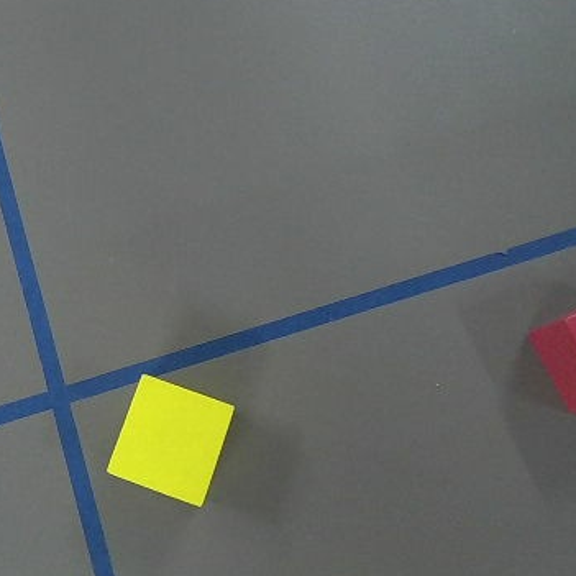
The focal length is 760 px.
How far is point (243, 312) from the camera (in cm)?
44.3
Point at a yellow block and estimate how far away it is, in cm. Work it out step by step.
Position in the image: (173, 435)
Opposite edges: (153, 490), (188, 391)
Size in pixels = √((188 - 153)² + (490 - 391)²) = 105 px
Physical size ≈ 5.1 cm
Distance from the camera = focal length × physical size / size in pixels = 760 × 5.1 / 105 = 36.9 cm
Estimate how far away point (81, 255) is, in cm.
45.2
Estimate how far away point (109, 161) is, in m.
0.464
